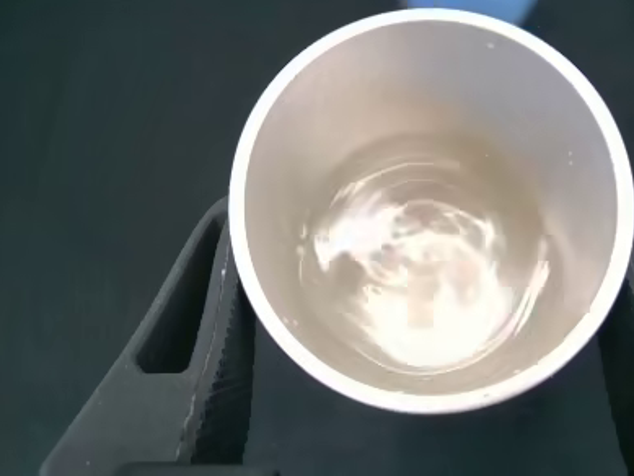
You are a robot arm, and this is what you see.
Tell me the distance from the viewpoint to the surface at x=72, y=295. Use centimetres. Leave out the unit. 32.5
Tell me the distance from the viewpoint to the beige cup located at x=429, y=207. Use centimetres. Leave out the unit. 13.7
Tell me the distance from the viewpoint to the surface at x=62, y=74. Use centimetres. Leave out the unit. 36.9
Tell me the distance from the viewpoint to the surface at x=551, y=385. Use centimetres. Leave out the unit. 27.8
